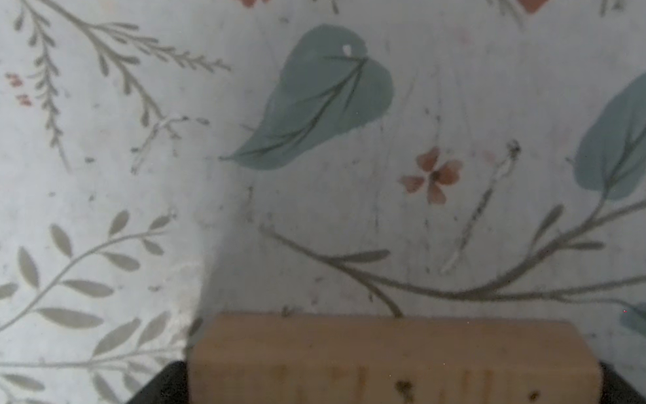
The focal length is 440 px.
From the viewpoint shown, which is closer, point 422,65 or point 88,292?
point 422,65

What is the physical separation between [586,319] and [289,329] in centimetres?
6.2

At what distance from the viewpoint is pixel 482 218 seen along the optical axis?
86 mm

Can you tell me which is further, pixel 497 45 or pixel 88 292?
pixel 88 292

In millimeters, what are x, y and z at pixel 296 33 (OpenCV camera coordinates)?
(-5, -29, 80)

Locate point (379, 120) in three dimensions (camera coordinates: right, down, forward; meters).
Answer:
(0.011, -0.015, 0.083)

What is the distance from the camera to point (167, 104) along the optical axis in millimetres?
88

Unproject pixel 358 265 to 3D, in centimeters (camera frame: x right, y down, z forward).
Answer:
(0.8, 1.2, 9.3)

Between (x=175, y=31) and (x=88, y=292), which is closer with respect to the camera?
(x=175, y=31)

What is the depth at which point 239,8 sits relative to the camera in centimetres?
8.0

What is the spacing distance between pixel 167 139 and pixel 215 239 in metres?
0.021

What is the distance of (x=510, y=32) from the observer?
2.90 inches

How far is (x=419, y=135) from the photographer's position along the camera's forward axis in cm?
8.3

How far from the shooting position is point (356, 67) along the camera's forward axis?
80 mm

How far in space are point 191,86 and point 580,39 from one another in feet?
0.241

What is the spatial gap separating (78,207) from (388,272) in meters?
0.063

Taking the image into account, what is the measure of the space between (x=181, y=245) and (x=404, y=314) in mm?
48

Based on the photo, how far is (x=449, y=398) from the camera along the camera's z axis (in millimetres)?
83

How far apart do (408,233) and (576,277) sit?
0.118 ft

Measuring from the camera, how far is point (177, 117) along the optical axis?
3.50 inches

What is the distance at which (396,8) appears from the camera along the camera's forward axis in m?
0.076
